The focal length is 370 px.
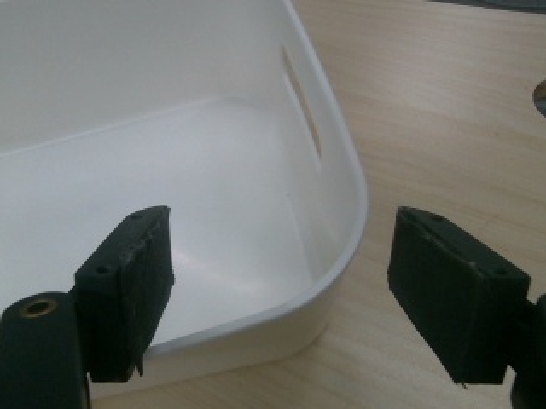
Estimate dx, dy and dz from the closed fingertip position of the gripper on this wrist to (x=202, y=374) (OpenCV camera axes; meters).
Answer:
(-0.033, 0.071, 0.054)

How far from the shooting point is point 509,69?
259mm

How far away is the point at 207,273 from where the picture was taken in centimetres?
19.9

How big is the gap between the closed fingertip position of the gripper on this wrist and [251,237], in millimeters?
97

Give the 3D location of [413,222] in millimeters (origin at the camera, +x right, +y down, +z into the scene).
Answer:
(34, 4, 92)

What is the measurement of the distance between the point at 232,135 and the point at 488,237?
0.16m

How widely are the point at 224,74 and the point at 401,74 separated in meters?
0.12

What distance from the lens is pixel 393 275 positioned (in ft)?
0.33

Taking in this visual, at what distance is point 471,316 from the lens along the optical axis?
72 millimetres

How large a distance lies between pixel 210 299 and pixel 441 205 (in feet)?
0.44

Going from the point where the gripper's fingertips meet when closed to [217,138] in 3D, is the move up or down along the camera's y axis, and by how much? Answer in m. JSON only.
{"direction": "up", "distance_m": 0.050}

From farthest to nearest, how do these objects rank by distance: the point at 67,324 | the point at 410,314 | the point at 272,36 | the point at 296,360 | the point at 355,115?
the point at 355,115
the point at 272,36
the point at 296,360
the point at 410,314
the point at 67,324

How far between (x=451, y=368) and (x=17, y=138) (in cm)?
29.6

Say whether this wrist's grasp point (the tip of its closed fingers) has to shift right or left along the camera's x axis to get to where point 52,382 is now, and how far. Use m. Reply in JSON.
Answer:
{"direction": "left", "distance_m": 0.031}

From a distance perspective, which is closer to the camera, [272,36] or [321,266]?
[321,266]

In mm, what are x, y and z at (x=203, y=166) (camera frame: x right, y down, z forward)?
(-45, -25, 236)

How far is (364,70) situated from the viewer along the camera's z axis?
27.1 cm

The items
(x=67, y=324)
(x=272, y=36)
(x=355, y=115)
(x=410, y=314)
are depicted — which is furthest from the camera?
(x=355, y=115)

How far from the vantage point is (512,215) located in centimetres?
20.2

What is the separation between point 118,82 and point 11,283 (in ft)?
0.48

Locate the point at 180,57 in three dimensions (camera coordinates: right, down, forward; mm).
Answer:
(-63, -100, 247)

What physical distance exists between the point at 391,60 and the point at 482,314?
0.798 ft

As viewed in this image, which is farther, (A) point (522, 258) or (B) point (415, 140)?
(B) point (415, 140)

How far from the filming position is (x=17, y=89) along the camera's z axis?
23.6 centimetres

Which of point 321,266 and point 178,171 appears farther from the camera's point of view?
point 178,171

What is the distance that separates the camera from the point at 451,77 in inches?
10.22

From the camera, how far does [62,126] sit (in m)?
0.26
